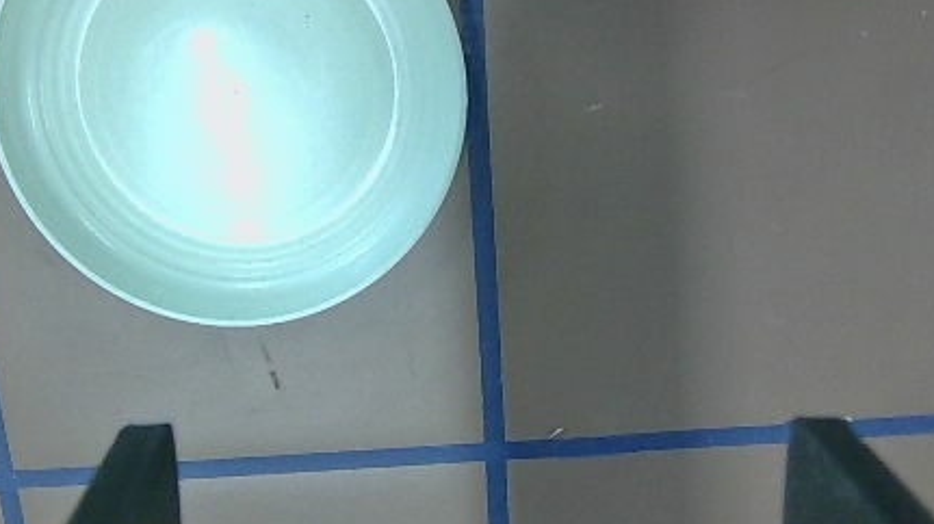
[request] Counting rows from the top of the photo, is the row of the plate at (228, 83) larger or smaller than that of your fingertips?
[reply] Smaller.
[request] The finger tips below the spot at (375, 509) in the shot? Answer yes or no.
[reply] No.
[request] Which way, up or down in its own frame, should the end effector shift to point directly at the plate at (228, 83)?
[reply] Up.
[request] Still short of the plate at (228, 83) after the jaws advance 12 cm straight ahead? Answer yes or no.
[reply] Yes.
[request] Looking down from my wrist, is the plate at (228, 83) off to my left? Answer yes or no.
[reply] Yes.
